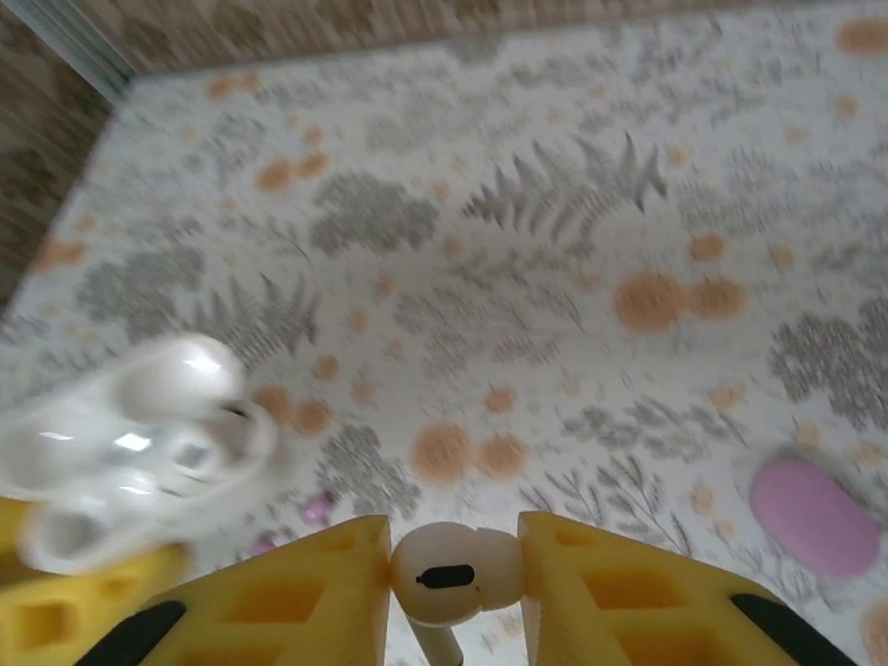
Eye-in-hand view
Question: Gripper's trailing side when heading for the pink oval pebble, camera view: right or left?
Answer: left

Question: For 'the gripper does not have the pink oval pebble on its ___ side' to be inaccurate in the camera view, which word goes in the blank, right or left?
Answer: right

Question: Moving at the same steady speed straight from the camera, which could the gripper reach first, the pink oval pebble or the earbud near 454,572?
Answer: the earbud

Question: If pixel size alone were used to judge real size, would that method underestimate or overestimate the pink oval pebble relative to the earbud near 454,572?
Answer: underestimate

